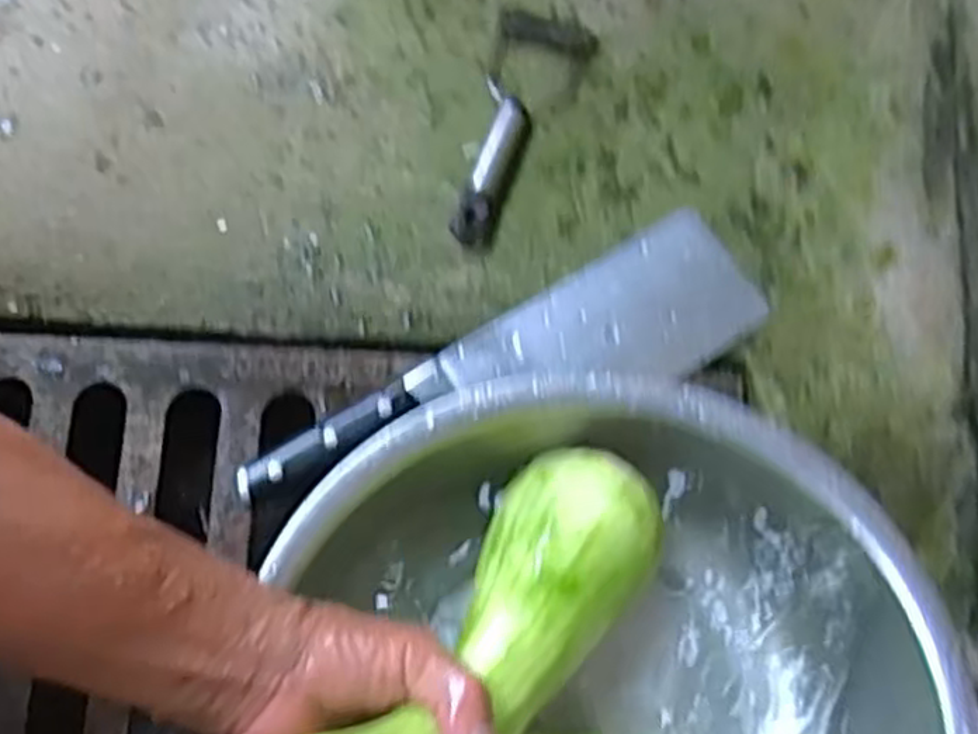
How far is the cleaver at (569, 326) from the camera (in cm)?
53.1
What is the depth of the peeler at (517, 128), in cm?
57.5
